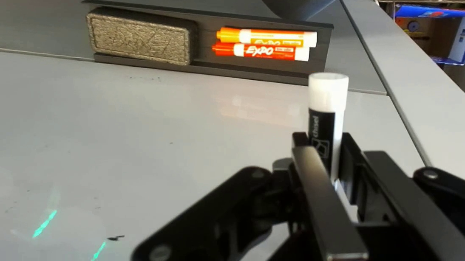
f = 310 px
Prompt: In the camera view, does sliding the white marker @ 328,91 toward the eraser @ 139,36 mean moving it right or left?
Response: Left.

Prompt: If you removed whichever of the white marker @ 328,91 or the eraser @ 139,36 is further right in the image, which would remain?
Response: The eraser.

Prompt: In standard image coordinates, where y grows downward, which of the eraser @ 139,36 or the white marker @ 328,91 has the smaller y value?
Response: The eraser.

